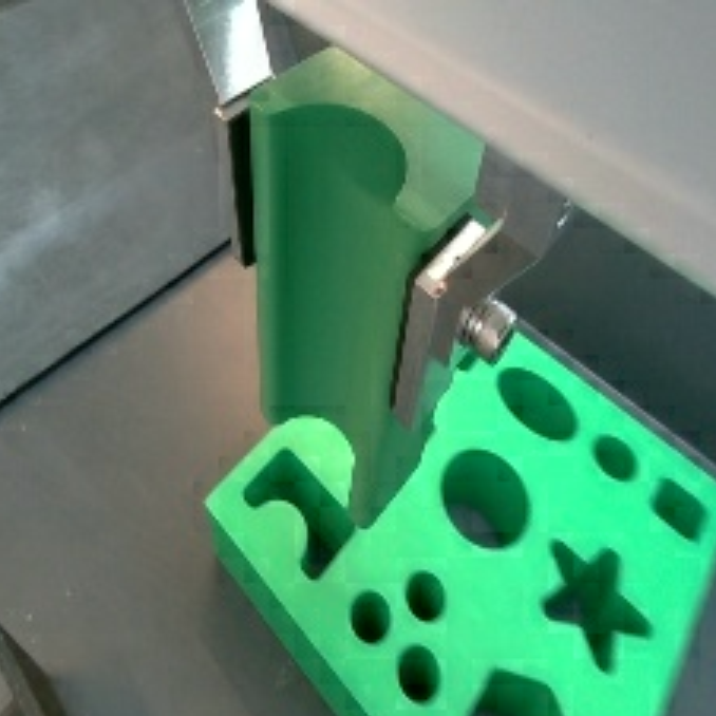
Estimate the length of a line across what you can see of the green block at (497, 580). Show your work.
Physical span ≈ 24.7 cm
Edge pixels: (334, 705), (674, 446)
Span in the image = √((674 − 334)² + (705 − 446)²) = 427 px
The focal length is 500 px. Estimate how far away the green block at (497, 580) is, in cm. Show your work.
Depth = focal length × physical span / span in the image = 500 × 24.7 / 427 = 28.9 cm
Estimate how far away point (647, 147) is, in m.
0.060
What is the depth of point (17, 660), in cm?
23.9
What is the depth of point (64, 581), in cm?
31.8
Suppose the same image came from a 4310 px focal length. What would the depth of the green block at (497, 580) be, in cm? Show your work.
Depth = focal length × physical span / span in the image = 4310 × 24.7 / 427 = 249.3 cm
